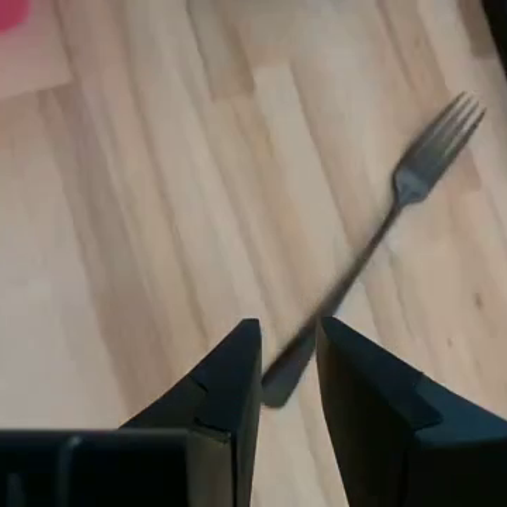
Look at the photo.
Please say if the fork at [437, 147] is on the left or right of the tool. Answer: right
Which way in the onboard image, up or down, gets the tool pointing at the fork at [437, 147]? Answer: up
How far forward along the gripper's pointing direction does the fork at [437, 147] sit relative to the gripper's fingertips, in cm? Answer: 18 centimetres
